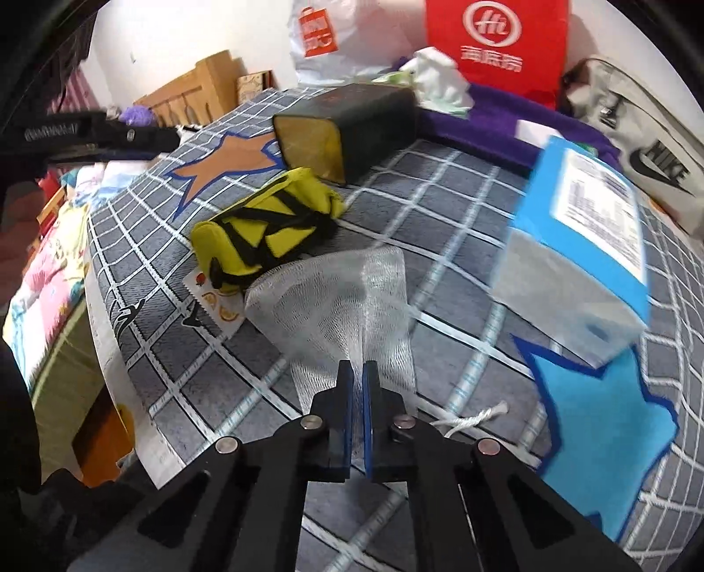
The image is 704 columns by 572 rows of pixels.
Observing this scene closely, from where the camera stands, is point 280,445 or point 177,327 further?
point 177,327

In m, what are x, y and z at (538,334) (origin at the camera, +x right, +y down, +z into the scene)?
(0.102, 0.020, 0.127)

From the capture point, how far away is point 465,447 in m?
0.068

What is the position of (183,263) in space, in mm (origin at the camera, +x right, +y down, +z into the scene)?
(-138, -29, 182)

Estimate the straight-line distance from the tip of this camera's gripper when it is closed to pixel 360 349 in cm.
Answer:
1.2

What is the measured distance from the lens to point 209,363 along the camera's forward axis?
0.138 m

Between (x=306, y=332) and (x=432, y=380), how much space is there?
0.068 metres

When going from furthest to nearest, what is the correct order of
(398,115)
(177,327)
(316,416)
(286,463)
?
1. (398,115)
2. (177,327)
3. (316,416)
4. (286,463)

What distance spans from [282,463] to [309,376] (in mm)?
73

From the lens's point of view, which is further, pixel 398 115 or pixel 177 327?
pixel 398 115

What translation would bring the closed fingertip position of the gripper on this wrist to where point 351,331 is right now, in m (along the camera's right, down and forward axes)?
(-0.004, -0.021, 0.006)

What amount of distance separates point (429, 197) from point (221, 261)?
0.154m

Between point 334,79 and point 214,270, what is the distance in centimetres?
45.2

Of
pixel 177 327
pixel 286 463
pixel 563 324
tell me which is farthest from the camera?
pixel 177 327

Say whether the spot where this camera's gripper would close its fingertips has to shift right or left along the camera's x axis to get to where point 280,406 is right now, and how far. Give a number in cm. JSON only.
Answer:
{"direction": "left", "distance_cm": 3.9}

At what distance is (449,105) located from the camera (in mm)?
288

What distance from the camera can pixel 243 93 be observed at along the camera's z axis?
0.664 metres

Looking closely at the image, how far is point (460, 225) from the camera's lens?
175 millimetres

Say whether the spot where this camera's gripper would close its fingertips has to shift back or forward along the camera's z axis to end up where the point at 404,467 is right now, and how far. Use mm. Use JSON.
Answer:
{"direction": "back", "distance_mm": 66}

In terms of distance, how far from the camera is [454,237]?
0.169 meters

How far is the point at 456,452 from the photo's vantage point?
66 millimetres

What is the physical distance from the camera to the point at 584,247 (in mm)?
89

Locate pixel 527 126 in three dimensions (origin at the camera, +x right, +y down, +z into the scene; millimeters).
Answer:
(186, -190, 209)

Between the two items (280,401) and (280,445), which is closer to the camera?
(280,445)

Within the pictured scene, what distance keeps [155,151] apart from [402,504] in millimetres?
233

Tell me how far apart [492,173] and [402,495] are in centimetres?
25.4

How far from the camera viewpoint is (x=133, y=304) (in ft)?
0.527
